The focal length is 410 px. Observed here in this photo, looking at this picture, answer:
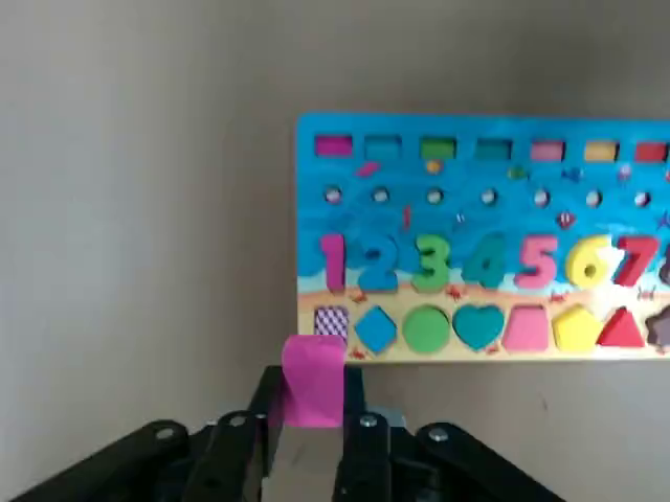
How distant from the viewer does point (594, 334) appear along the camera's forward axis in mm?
303

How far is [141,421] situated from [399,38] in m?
0.331

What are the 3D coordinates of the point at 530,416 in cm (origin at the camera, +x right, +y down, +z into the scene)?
(15.5, 12.8, 32.3)

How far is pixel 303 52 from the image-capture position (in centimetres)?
25.8

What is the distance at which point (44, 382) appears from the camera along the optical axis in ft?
0.980

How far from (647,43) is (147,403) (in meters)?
0.430

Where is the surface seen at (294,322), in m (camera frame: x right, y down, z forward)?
(-0.031, 0.048, 0.298)

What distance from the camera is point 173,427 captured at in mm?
106

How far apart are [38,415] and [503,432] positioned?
0.361 metres

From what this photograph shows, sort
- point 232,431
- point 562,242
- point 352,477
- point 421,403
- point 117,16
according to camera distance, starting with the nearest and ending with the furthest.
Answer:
point 352,477 → point 232,431 → point 117,16 → point 562,242 → point 421,403

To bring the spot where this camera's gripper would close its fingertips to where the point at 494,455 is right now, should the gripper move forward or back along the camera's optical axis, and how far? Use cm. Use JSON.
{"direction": "back", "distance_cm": 6.2}

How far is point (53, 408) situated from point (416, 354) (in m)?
0.275

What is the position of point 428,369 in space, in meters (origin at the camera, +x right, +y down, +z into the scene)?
(0.070, 0.086, 0.309)

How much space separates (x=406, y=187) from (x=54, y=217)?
0.239 metres

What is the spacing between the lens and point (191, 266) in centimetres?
28.5

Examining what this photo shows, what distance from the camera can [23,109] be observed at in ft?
0.848

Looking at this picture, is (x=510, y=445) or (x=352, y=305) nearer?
(x=352, y=305)

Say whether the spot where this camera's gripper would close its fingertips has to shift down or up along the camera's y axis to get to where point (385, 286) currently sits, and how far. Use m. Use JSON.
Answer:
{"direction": "up", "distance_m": 0.030}

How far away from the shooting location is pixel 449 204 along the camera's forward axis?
277 millimetres

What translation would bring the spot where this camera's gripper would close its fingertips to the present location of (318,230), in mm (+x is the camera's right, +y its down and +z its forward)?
(-4, -68, 121)

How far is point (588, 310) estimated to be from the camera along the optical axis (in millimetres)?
299

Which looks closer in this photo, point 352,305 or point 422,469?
point 422,469

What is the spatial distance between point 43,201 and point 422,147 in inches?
10.09

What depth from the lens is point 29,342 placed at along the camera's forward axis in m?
0.292

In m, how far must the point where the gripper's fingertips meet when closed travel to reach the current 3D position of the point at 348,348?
0.143

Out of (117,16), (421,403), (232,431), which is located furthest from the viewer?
(421,403)
